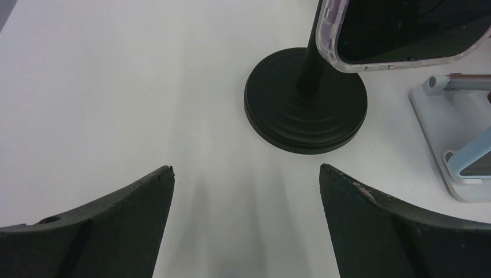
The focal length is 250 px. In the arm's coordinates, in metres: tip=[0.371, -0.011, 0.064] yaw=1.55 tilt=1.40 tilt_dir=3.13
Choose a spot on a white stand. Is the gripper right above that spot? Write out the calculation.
White stand: at (457, 133)
Spot straight below the gripper: (249, 197)
Error right in the image ≈ 0.183 m
Error up in the image ≈ 0.053 m
Image right, in the arm's axes = (cos(yaw), sin(yaw)) = (cos(1.55), sin(1.55)) = (0.021, 1.000)
Image up, in the arm's axes = (-sin(yaw), cos(yaw)) = (-1.000, 0.021)
Move = error right × image right + error up × image up = 0.183 × (0.021, 1.000) + 0.053 × (-1.000, 0.021) = (-0.049, 0.184) m
Goal = tip + move = (0.371, -0.011) + (-0.049, 0.184) = (0.322, 0.173) m
Distance to move = √((-0.049)² + 0.184²) = 0.190 m
Lined up (within 0.02 m)? 0.190 ≥ 0.02, so no
